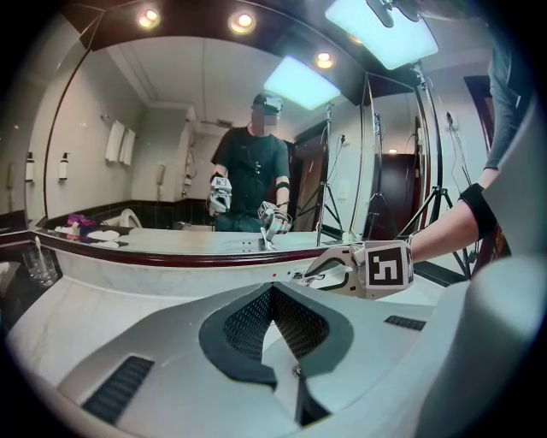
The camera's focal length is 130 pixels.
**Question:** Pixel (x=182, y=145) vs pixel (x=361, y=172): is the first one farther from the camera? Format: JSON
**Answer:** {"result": true}

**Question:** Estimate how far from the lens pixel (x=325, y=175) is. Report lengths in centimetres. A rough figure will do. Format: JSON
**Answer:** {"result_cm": 79}

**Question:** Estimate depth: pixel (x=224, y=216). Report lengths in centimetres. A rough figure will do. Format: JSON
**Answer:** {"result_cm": 86}

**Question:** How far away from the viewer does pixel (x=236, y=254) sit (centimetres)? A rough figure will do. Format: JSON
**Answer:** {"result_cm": 32}

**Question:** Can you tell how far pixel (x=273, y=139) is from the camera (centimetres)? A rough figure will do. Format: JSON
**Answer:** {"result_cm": 85}

